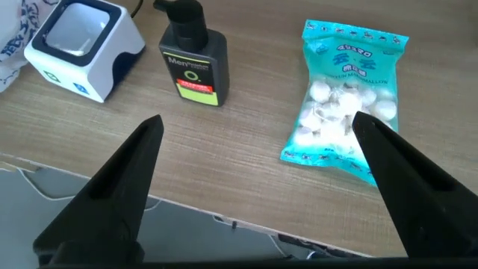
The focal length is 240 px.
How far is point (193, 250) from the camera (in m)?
0.884
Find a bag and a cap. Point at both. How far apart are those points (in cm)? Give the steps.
Bag: pixel (352, 53), depth ≈ 33.7 cm
Cap: pixel (184, 12), depth ≈ 22.5 cm
Gap across the image ≈ 21.0 cm
Depth gap = 33.7 - 22.5 = 11.2 cm
Distance = √(gap across the image² + depth gap²) = √(21.0² + 11.2²) = 23.8 cm
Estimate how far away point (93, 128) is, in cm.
32.7
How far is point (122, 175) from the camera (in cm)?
8.2
